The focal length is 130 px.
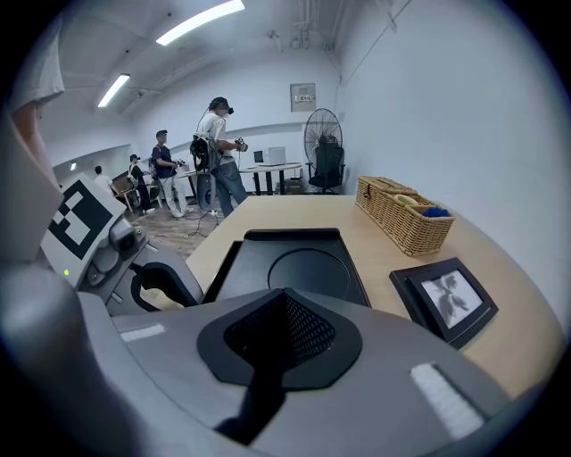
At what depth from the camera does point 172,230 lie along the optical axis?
5.987 ft

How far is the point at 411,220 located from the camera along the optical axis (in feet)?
0.697

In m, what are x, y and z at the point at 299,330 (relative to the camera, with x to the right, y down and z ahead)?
(0.008, 0.069, 0.074)

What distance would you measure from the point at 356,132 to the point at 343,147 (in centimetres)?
61.9

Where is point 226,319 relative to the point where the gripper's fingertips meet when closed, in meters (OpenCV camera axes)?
(-0.022, -0.007, -0.052)

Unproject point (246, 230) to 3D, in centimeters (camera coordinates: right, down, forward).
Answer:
(-10.6, 1.6, 34.7)

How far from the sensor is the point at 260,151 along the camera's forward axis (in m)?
1.699

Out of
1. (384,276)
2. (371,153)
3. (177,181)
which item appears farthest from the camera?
(177,181)

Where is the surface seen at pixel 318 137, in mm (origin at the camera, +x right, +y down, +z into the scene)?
(407, -1097, 1514)

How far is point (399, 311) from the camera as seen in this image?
0.136 meters

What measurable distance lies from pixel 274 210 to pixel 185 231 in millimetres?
2035

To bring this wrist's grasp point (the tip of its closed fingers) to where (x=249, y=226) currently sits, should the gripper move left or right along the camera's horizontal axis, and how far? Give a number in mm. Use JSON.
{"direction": "left", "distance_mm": 97}

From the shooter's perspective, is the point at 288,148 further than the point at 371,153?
Yes

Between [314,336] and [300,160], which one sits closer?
[314,336]

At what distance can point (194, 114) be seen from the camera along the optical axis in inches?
80.90

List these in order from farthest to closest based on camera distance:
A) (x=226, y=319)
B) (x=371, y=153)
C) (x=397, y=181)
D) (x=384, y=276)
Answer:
(x=371, y=153), (x=397, y=181), (x=384, y=276), (x=226, y=319)

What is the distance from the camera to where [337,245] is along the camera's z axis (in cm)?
16.5

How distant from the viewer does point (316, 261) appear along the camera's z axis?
0.483 feet

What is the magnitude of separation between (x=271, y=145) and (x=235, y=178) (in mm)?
1454

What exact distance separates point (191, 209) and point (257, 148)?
1819mm

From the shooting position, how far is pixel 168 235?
1.726 meters

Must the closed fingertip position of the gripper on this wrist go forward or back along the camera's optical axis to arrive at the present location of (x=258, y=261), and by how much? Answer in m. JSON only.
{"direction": "forward", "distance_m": 0.045}

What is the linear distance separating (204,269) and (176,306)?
0.295 ft

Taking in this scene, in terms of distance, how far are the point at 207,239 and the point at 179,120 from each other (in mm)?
3712

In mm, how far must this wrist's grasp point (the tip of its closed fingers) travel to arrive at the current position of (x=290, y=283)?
22

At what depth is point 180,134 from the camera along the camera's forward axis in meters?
2.259

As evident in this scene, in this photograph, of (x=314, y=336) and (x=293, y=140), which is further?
(x=293, y=140)
